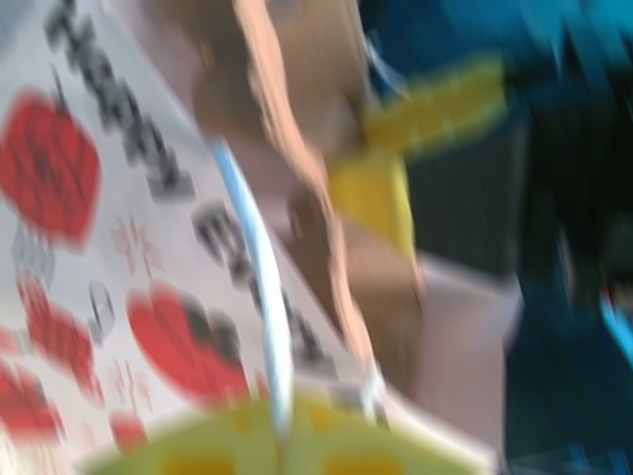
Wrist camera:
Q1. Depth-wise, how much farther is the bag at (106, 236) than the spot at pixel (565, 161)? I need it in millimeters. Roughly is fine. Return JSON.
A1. {"estimate_mm": 24}

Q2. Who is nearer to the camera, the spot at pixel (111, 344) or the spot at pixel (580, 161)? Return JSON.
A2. {"estimate": "spot at pixel (580, 161)"}

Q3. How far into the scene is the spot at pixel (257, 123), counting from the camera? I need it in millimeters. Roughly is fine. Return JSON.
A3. {"estimate_mm": 168}

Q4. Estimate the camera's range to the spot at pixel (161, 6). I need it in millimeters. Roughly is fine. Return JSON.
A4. {"estimate_mm": 170}

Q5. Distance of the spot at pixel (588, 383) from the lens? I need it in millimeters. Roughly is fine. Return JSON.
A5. {"estimate_mm": 662}

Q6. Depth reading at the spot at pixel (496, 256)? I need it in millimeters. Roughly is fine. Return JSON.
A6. {"estimate_mm": 178}

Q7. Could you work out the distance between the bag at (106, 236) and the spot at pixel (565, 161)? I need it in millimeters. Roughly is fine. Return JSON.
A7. {"estimate_mm": 146}

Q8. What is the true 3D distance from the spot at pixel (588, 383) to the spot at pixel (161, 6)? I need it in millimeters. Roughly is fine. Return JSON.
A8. {"estimate_mm": 661}

